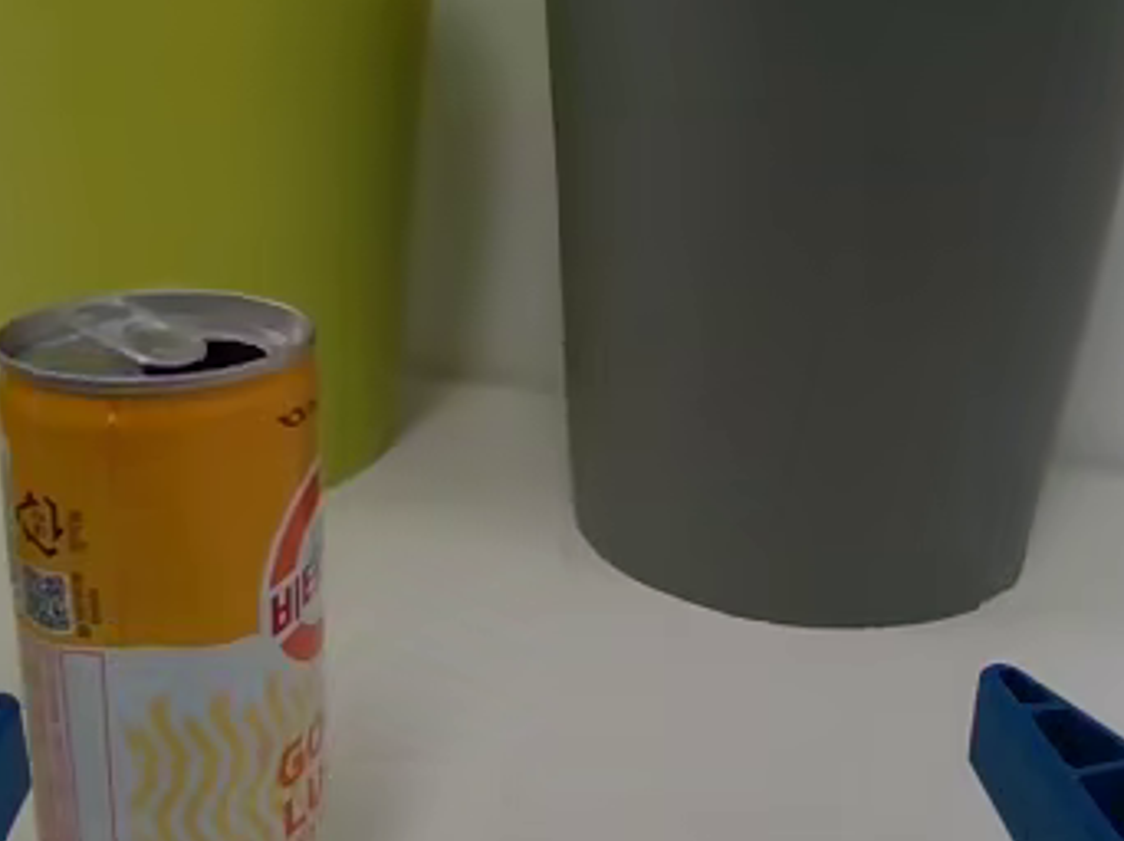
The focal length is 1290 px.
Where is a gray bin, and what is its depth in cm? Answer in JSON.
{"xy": [852, 215], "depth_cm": 34.8}
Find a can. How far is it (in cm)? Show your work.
Pixel: (162, 671)
Endpoints: (25, 689), (320, 672)
Size in pixels = √((320 − 25)² + (689 − 672)²) = 295 px
True size ≈ 4.9 cm
Depth = focal length × true size / size in pixels = 1290 × 4.9 / 295 = 21.4 cm
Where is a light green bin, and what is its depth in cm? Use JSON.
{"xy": [162, 116], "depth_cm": 40.5}
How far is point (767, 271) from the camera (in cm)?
36.0
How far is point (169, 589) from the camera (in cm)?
20.0
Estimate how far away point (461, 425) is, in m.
0.549
